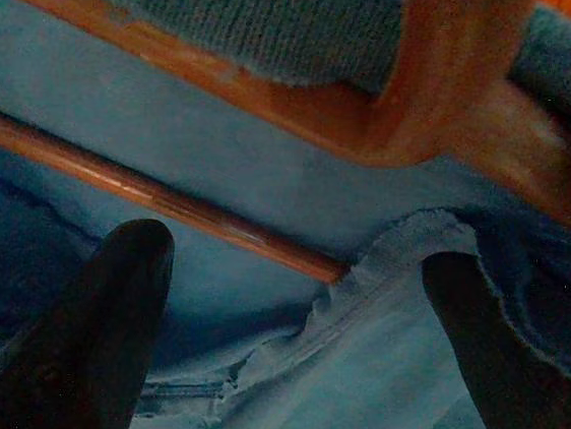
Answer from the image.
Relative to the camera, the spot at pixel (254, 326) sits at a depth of 13.2 cm.
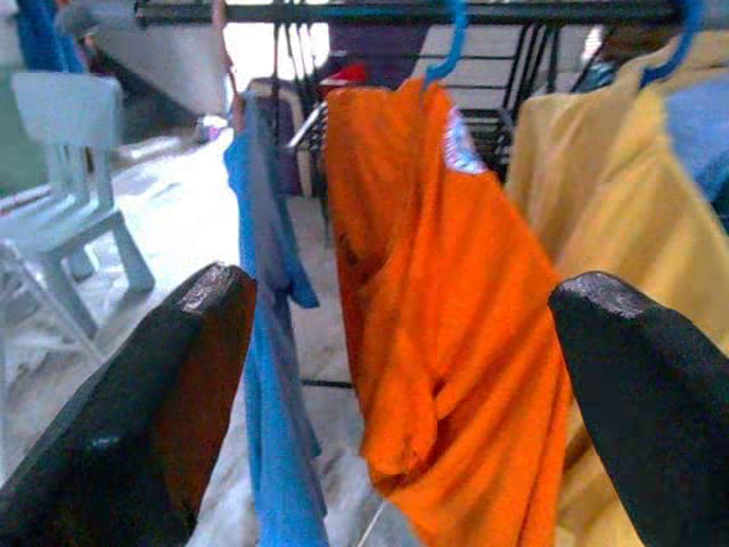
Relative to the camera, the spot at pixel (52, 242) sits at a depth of 102.1 cm.
